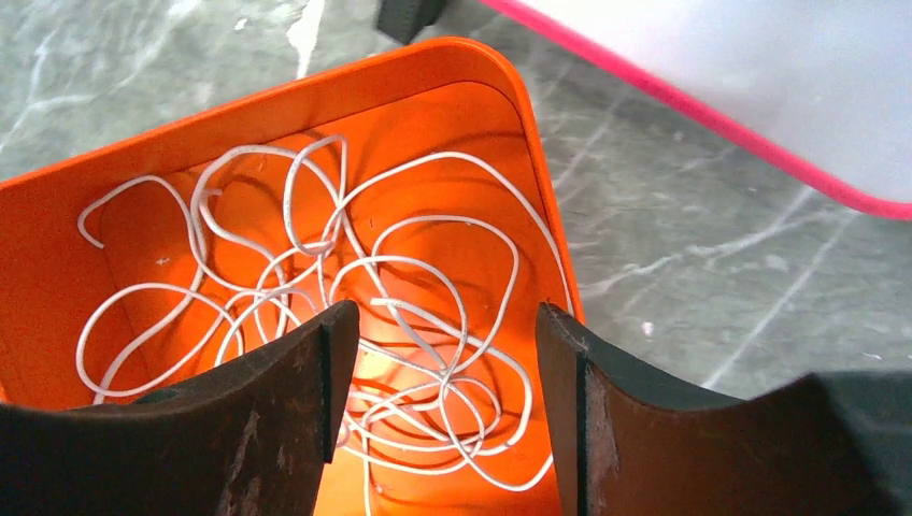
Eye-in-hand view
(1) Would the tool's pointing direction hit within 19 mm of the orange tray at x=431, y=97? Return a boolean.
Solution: False
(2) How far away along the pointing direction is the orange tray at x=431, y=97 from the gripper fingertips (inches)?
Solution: 3.0
